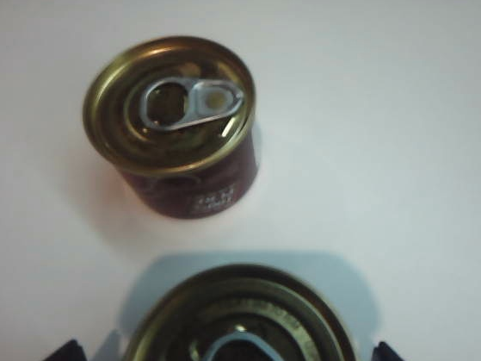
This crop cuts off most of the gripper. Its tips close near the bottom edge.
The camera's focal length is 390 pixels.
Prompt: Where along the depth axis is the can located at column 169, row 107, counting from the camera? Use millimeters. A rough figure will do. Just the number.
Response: 127

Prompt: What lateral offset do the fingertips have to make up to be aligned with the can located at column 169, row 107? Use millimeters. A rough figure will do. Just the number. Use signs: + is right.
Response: -23

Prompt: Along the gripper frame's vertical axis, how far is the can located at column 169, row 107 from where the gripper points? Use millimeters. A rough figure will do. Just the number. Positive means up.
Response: 42

